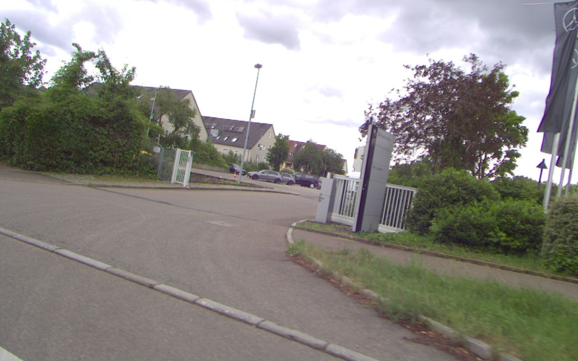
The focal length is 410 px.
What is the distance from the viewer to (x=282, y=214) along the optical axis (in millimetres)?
16530

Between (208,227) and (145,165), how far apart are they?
15128 millimetres

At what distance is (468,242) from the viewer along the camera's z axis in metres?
10.3

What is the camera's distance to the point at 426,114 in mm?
14797

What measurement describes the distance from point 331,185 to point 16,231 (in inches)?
365

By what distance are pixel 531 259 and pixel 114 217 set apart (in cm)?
1037

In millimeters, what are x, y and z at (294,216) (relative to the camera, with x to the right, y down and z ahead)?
(240, 1404, 16529)

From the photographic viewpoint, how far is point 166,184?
2200 centimetres

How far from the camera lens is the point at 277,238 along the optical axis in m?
10.0

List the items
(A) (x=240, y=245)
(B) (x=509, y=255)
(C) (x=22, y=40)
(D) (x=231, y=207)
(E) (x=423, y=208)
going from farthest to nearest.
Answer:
(C) (x=22, y=40) > (D) (x=231, y=207) > (E) (x=423, y=208) > (B) (x=509, y=255) > (A) (x=240, y=245)

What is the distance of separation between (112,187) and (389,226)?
12.6 m

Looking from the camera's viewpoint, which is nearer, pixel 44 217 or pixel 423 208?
pixel 44 217

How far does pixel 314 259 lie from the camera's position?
7.20m

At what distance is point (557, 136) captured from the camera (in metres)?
12.9

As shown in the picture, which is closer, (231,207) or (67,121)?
(231,207)

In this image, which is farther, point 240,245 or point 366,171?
point 366,171

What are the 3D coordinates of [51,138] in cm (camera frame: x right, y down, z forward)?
(-1150, -196, 2046)

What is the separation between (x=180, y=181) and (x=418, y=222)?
1455cm

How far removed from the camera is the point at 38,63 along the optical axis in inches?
964

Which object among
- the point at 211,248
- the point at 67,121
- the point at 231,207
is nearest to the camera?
the point at 211,248

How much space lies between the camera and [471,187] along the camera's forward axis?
11.1 m

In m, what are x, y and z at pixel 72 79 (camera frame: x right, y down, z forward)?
(-11.28, -5.06, 22.03)

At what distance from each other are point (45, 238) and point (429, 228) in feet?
30.1
